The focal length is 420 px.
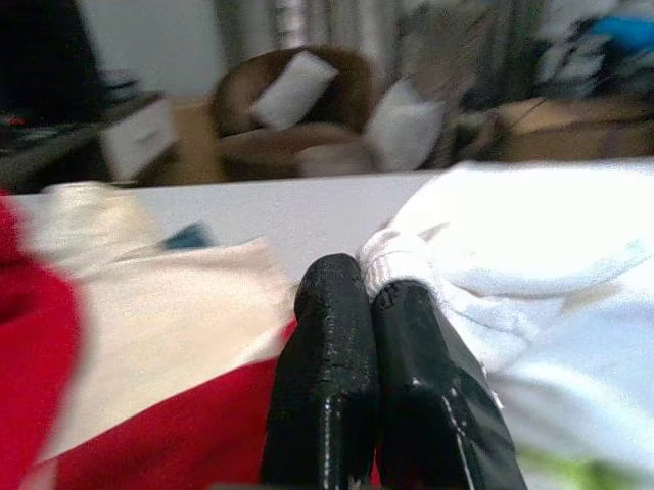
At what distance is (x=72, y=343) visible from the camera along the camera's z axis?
214 mm

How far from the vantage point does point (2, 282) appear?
0.21m

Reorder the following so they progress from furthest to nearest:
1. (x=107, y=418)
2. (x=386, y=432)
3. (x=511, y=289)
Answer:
(x=107, y=418) > (x=511, y=289) > (x=386, y=432)

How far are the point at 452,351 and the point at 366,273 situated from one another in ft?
0.09

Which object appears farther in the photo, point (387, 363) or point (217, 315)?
point (217, 315)

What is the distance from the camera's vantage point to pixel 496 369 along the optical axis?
116mm

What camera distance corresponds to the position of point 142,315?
0.24 m

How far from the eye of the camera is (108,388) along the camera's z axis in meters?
0.20

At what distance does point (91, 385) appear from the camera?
7.81 inches

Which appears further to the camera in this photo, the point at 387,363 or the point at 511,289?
the point at 511,289

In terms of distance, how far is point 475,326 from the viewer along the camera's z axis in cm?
11.1

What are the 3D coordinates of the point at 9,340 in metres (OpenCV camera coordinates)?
(-0.161, 0.048, 0.208)

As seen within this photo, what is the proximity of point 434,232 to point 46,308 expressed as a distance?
8.18 inches

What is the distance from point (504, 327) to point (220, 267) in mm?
211

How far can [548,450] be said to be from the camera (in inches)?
4.89

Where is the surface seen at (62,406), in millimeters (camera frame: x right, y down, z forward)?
(-121, 74, 187)

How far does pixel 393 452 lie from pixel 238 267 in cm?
23.5

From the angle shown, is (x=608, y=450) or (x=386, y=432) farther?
(x=608, y=450)

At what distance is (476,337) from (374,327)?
0.05m

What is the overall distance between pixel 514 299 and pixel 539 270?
0.035 feet

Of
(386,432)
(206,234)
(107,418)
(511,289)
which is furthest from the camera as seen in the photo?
(206,234)

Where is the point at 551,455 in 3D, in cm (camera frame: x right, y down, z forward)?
(6.6, 6.4, 12.4)

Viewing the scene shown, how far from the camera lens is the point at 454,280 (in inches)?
4.36
